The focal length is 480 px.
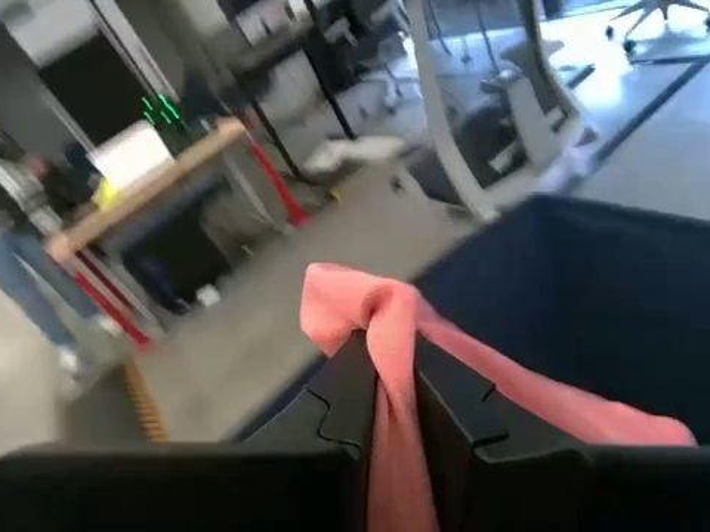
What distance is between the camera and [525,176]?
1478 millimetres

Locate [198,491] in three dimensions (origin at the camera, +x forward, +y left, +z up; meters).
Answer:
(0.035, 0.012, -0.017)

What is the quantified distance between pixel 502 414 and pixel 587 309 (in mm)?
348

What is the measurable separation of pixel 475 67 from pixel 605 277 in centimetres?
115.4

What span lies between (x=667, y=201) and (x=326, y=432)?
2265 millimetres

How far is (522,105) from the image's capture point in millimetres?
1427

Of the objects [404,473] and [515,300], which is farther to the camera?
[515,300]

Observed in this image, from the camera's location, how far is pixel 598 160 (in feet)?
7.649

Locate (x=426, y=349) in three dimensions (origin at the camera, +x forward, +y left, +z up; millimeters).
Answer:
(90, -13, -16)

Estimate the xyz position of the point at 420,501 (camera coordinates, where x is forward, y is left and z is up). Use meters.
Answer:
(0.075, -0.010, -0.037)

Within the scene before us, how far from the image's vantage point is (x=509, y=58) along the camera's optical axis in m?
1.389

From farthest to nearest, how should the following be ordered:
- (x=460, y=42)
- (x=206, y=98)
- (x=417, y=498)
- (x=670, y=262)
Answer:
(x=206, y=98)
(x=460, y=42)
(x=670, y=262)
(x=417, y=498)

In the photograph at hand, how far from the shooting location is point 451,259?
0.350 metres

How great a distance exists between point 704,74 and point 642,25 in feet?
2.829

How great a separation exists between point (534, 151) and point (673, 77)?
176.6 cm

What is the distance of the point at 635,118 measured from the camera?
2.467 m

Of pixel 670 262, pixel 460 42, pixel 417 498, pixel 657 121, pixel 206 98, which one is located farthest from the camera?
pixel 206 98

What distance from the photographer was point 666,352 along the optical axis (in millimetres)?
338

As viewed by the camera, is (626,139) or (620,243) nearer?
(620,243)

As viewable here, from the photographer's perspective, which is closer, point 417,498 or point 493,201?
point 417,498

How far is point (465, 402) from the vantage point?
6.9cm

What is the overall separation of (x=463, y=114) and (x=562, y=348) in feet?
3.581

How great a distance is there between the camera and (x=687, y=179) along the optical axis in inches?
77.75
